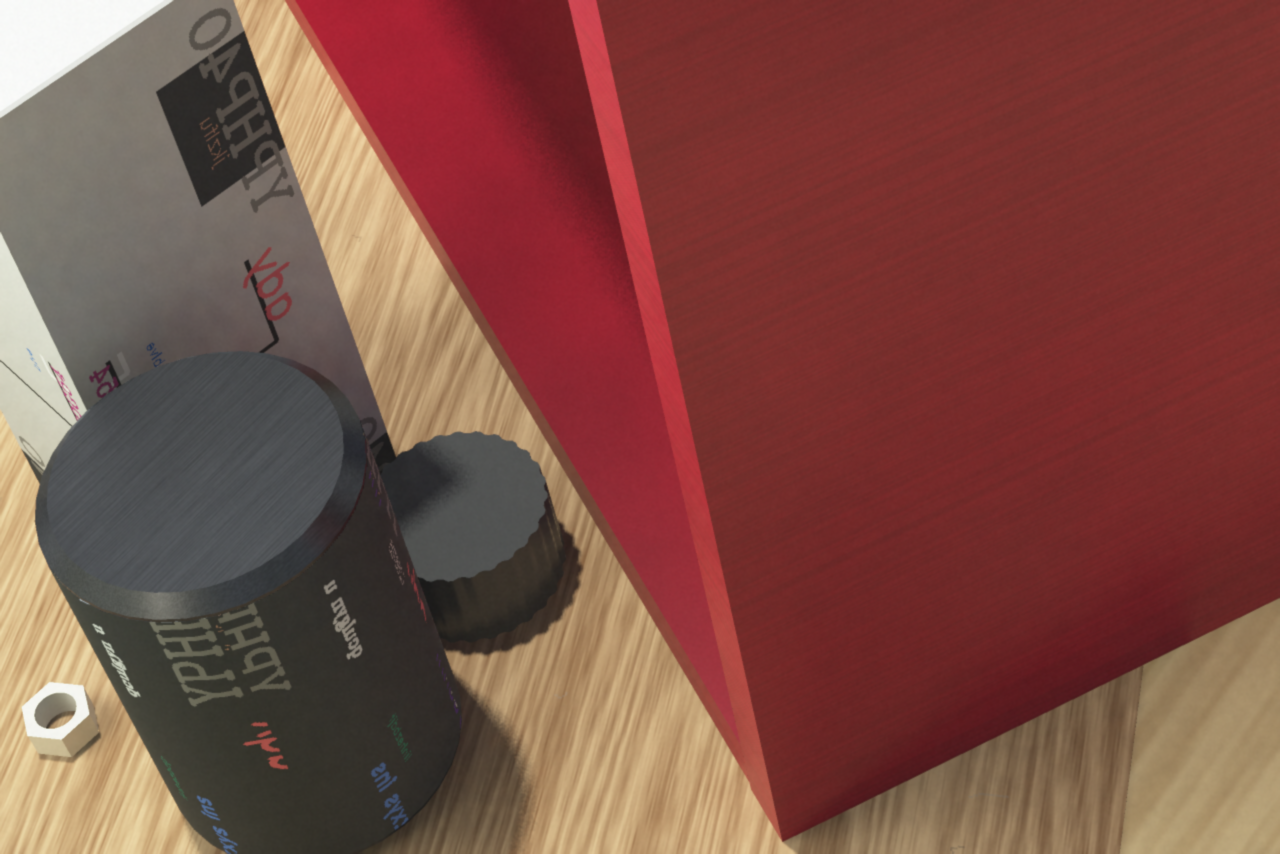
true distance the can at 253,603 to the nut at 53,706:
14.1 cm
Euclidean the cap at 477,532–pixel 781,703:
11.1 cm
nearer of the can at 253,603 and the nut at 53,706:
the can
